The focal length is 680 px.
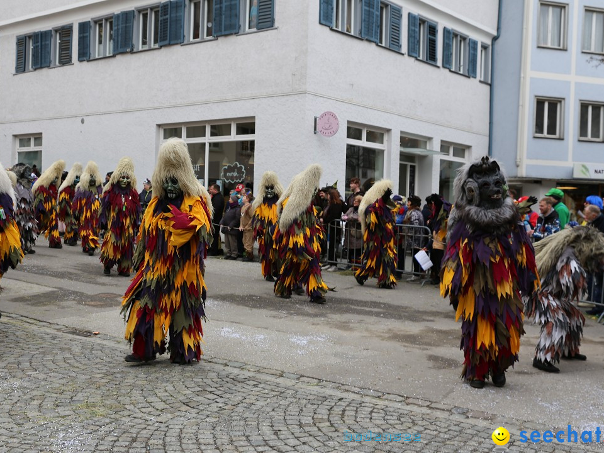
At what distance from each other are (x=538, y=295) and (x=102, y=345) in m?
4.52

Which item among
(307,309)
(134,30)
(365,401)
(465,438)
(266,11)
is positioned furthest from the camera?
(134,30)

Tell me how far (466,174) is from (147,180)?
13.5 m

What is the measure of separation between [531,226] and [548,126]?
1362 centimetres

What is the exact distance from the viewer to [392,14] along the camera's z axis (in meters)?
18.6

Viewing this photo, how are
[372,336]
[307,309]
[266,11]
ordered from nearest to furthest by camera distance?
[372,336] → [307,309] → [266,11]

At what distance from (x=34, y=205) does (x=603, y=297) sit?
12.7 m

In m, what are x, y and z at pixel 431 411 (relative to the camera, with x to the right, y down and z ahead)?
(1.00, 1.43, 5.28)

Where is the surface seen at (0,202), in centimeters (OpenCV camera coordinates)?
(-311, -25, 705)

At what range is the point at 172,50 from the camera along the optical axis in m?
19.0

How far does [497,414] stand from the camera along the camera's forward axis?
17.0ft

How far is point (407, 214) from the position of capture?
14098mm

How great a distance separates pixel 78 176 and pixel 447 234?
12223mm

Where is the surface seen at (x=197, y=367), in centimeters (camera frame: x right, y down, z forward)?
(-97, 132, 637)

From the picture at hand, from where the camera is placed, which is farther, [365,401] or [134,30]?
[134,30]

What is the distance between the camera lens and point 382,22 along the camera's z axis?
61.0ft

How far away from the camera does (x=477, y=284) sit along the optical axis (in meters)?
5.89

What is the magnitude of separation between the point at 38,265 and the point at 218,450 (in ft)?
33.6

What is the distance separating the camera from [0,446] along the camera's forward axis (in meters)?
4.29

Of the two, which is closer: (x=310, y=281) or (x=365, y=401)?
(x=365, y=401)

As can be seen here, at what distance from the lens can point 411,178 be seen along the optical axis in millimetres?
20550

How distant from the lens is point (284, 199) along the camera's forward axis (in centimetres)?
1090

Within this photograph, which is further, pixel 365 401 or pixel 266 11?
pixel 266 11
